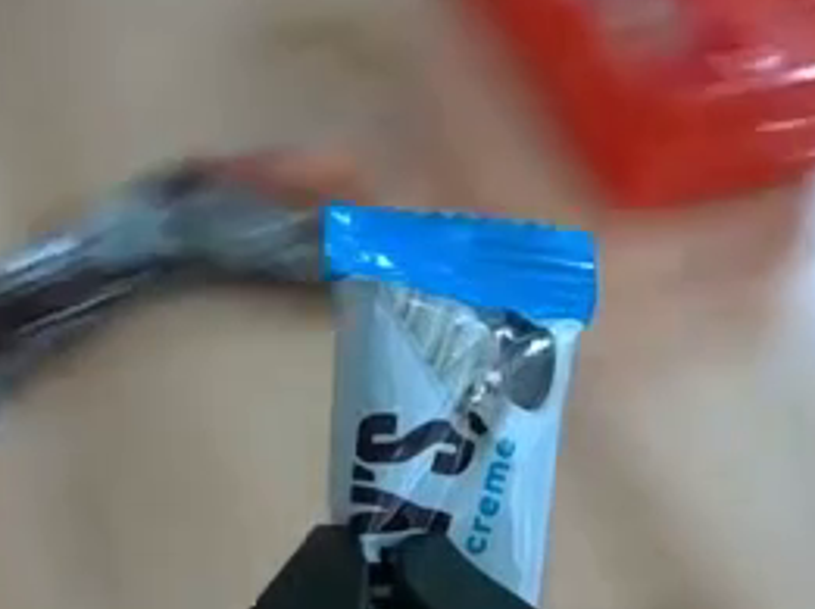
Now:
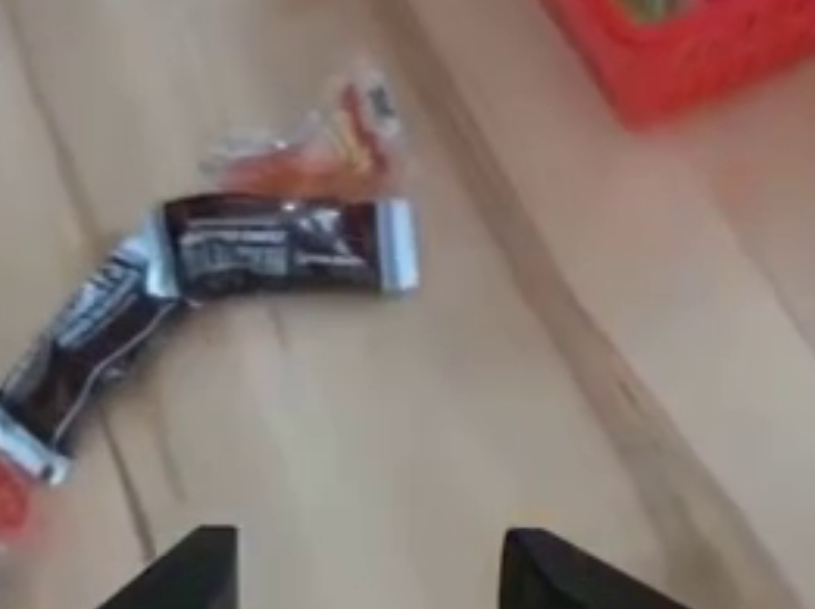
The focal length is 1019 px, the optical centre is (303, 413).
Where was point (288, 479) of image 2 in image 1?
[234, 481]
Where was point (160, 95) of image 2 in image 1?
[122, 94]
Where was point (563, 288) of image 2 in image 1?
hidden
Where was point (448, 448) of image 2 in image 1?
hidden
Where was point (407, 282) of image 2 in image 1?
hidden
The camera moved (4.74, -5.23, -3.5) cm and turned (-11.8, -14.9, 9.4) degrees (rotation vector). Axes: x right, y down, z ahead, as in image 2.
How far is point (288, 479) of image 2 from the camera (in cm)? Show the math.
Same point in image 1: (234, 481)
Lens distortion: small
Without the rotation = (234, 481) rotated by (11.8, 14.9, -9.4) degrees = (497, 258)
Shift in y = 258 - 479 = -221 px
Pixels from centre = 258 - 413 = -155 px
Depth = (focal length * move down - pixels from centre * move ahead) / shift = (1019 * (-5.23) - (-155) * (-3.5)) / (-221) = (-5329.37 - 542.5) / (-221) = -5871.87 / (-221) = 26.6 cm
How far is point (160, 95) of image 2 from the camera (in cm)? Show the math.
Same point in image 1: (122, 94)
Lens distortion: small
Without the rotation = (122, 94) rotated by (11.8, 14.9, -9.4) degrees = (313, -132)
Shift in y = -132 - 95 = -227 px
Pixels from centre = -132 - 413 = -545 px
Depth = (focal length * move down - pixels from centre * move ahead) / shift = (1019 * (-5.23) - (-545) * (-3.5)) / (-227) = (-5329.37 - 1907.5) / (-227) = -7236.87 / (-227) = 31.9 cm
